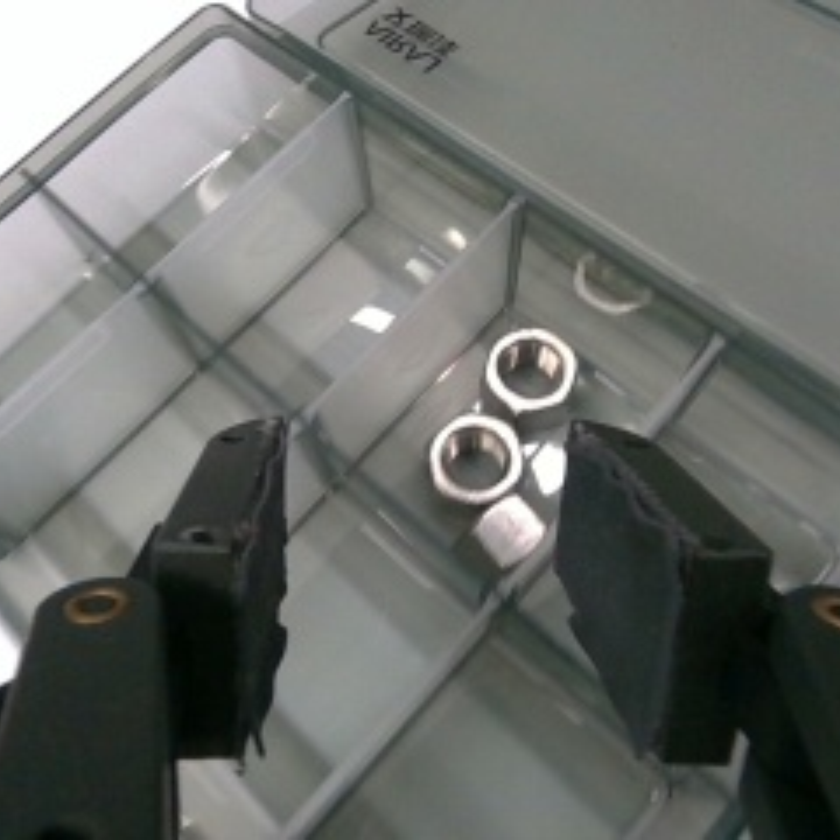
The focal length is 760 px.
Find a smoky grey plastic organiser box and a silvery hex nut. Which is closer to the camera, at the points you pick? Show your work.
Smoky grey plastic organiser box: at (369, 183), depth ≈ 20.4 cm
Silvery hex nut: at (477, 442), depth ≈ 17.7 cm
Comparison: 17.7 < 20.4
Closer: silvery hex nut
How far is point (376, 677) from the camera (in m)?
0.167
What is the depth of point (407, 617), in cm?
17.0
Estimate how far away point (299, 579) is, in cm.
17.7
